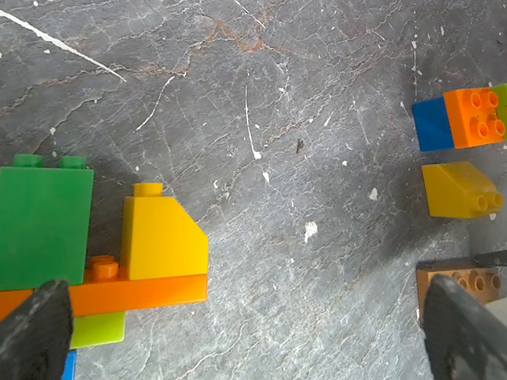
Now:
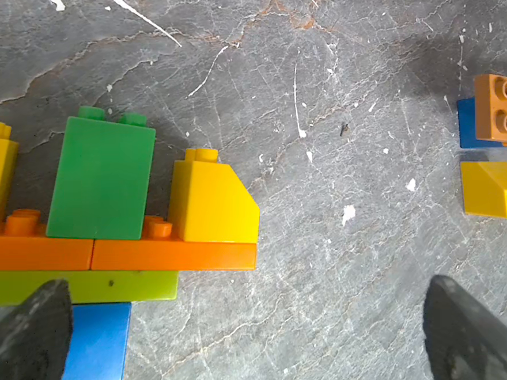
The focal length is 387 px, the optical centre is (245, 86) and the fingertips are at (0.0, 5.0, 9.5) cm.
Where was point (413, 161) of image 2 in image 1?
[374, 170]
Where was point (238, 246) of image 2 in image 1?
[186, 278]
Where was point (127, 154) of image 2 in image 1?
[64, 197]
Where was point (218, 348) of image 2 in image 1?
out of view
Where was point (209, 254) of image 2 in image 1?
[156, 290]
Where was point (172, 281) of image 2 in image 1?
[119, 323]
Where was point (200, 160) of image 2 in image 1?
[143, 195]
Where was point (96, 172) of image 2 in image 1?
[32, 220]
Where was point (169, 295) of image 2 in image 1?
[116, 338]
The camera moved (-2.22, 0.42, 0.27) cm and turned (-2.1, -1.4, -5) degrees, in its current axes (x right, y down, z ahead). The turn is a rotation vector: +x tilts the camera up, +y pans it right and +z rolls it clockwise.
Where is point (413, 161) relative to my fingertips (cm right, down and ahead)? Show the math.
Match in image 1: (374, 170)
Lens distortion: small
Corrected for the turn = (374, 170) rotated by (2.1, 1.4, 5) degrees = (376, 167)
Disparity in x = 376 - 413 = -37 px
Pixels from centre = 376 - 245 = 131 px
Depth = (focal length * move right - pixels from centre * move ahead) / disparity = (387 * (-2.22) - 131 * 0.27) / (-37) = (-859.14 - 35.37) / (-37) = -894.51 / (-37) = 24.2 cm
Right of the camera ~ 10.5 cm
Down from the camera ~ 4.4 cm
From the fingertips = (right, down, depth) - fingertips = (10.5, 4.4, 24.2) - (0.0, 5.0, 9.5) = (10.5, -0.6, 14.7) cm
Between the fingers? no
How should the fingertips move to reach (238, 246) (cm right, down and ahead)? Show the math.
Match in image 1: (186, 278)
Lens distortion: small
Corrected for the turn = (186, 278) rotated by (2.1, 1.4, 5) degrees = (181, 255)
Disparity in x = 181 - 238 = -57 px
Pixels from centre = 181 - 245 = -64 px
Depth = (focal length * move right - pixels from centre * move ahead) / disparity = (387 * (-2.22) - (-64) * 0.27) / (-57) = (-859.14 - (-17.28)) / (-57) = -841.86 / (-57) = 14.8 cm
Right of the camera ~ -0.3 cm
Down from the camera ~ 5.7 cm
From the fingertips = (right, down, depth) - fingertips = (-0.3, 5.7, 14.8) - (0.0, 5.0, 9.5) = (-0.3, 0.7, 5.3) cm
Between the fingers? no
